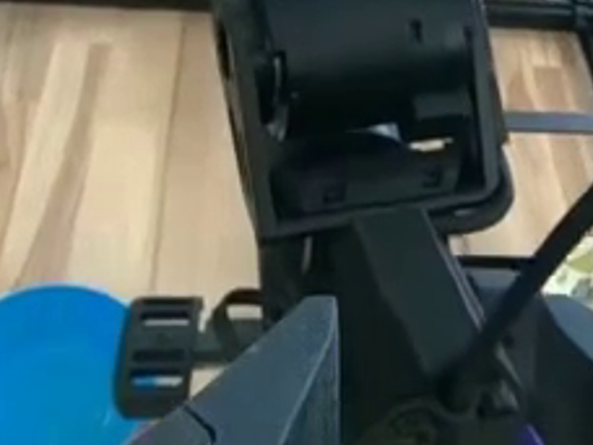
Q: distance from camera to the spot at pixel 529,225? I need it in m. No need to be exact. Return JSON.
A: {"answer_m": 0.62}
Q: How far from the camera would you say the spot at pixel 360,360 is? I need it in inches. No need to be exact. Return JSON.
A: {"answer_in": 9}
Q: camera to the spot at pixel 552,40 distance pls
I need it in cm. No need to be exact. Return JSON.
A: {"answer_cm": 75}
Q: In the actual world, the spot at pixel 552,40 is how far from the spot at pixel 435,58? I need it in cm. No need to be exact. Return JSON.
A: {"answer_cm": 56}
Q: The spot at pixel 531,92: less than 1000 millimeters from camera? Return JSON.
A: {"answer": true}
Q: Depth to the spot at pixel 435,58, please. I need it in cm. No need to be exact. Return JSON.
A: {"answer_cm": 24}
